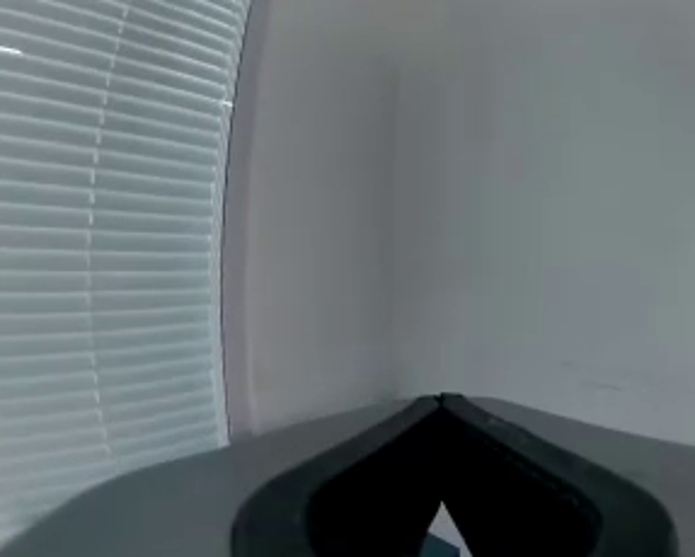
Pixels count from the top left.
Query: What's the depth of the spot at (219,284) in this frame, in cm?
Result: The camera is 47.4 cm from the spot at (219,284).
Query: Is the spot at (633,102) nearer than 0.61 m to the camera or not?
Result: yes
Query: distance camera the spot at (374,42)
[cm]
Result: That's 57.0 cm.
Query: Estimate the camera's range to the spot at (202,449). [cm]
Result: Approximately 48.5 cm.
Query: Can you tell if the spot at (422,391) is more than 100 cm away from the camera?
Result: no
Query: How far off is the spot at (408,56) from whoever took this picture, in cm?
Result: It's 59.9 cm away.
